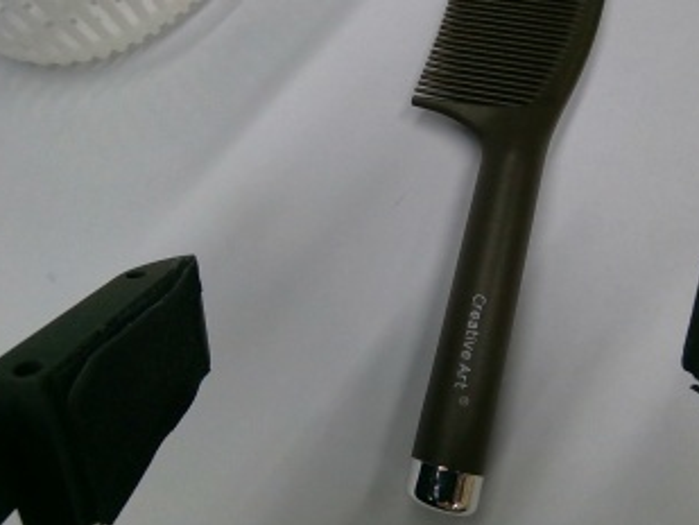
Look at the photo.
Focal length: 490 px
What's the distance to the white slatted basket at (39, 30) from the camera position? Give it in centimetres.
approx. 14.8 centimetres
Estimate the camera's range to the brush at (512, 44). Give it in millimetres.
approx. 162 millimetres
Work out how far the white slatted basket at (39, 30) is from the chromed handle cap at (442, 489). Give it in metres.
approx. 0.177 metres
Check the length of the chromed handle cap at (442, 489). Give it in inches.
approx. 0.7 inches
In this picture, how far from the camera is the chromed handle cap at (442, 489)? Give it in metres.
approx. 0.117 metres
